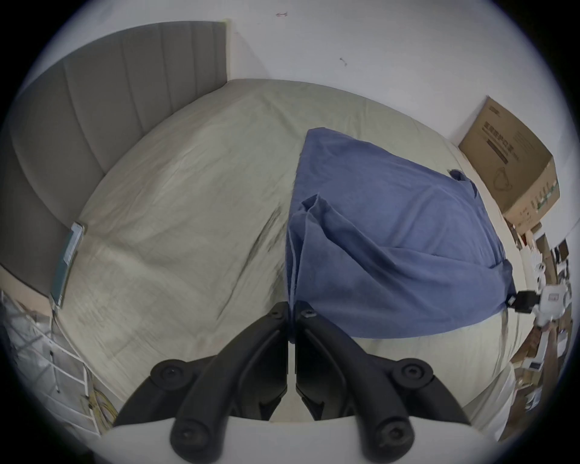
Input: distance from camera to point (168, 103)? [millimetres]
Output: It's 348 mm away.
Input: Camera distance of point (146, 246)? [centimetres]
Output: 17 cm, roughly.
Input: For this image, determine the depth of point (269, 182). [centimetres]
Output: 24 cm from the camera.
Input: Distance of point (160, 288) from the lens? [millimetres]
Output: About 148 mm from the camera.
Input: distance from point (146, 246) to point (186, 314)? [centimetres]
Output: They're about 11 cm apart.
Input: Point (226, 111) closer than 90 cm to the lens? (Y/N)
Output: Y.
